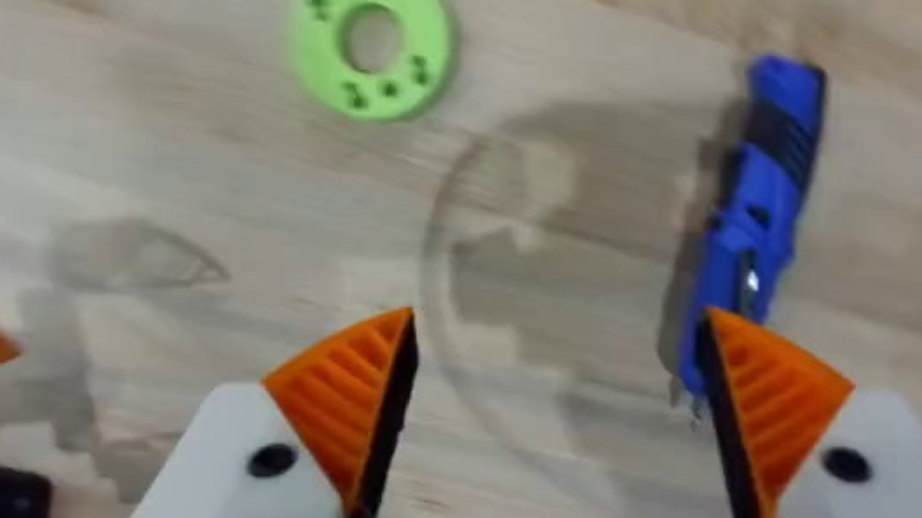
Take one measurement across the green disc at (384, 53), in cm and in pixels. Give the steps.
Actual size ≈ 8.8 cm
Edges: (291, 53), (452, 53)
Apparent size = 452 - 291 = 161 px
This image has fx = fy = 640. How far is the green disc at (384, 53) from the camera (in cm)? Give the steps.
Distance = focal length × actual size / apparent size = 640 × 8.8 / 161 = 35.0 cm
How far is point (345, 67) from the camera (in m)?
0.35
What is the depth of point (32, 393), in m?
0.41
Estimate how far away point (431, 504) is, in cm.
43.1
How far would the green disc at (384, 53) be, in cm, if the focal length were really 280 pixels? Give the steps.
Distance = focal length × actual size / apparent size = 280 × 8.8 / 161 = 15.3 cm
